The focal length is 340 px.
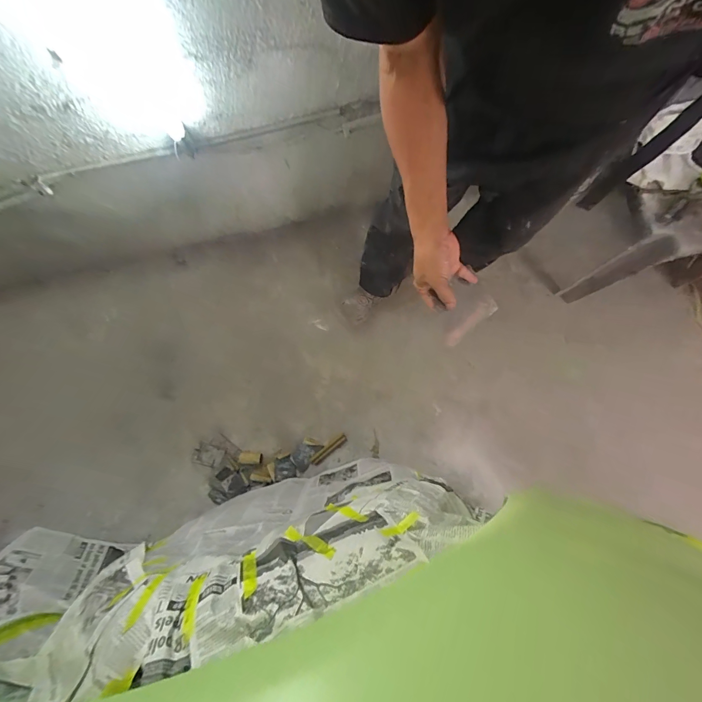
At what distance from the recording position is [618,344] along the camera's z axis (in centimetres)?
124.2

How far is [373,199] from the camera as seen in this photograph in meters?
1.15

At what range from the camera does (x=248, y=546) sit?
1.998 ft

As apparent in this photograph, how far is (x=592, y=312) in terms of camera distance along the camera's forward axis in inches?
49.31

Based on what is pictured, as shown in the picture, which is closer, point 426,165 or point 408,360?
point 426,165

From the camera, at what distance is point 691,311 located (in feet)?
3.94

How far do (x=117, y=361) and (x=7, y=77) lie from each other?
0.73 meters

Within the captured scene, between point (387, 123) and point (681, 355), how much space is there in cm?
142.9

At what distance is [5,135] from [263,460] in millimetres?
987

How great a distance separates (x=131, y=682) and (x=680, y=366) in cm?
170.4

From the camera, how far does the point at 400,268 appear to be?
1.08 m

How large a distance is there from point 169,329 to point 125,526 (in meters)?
0.63

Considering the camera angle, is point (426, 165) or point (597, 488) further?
point (597, 488)

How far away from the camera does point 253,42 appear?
61.1cm

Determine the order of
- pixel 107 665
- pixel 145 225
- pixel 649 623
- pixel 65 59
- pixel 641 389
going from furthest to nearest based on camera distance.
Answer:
pixel 641 389
pixel 145 225
pixel 65 59
pixel 107 665
pixel 649 623

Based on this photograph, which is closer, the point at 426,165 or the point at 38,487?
the point at 426,165

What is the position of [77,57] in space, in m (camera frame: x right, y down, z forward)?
(-0.459, -0.496, 0.567)

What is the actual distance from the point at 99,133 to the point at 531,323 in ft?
4.52

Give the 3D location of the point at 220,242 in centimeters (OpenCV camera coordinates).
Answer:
(-46.7, -39.4, 121.7)

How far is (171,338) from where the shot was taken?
1.16m

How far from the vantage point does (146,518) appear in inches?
43.95

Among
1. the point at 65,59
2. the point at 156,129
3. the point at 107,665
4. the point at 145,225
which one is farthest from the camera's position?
the point at 145,225

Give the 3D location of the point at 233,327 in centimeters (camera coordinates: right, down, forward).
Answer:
(-44.3, -9.1, 128.6)
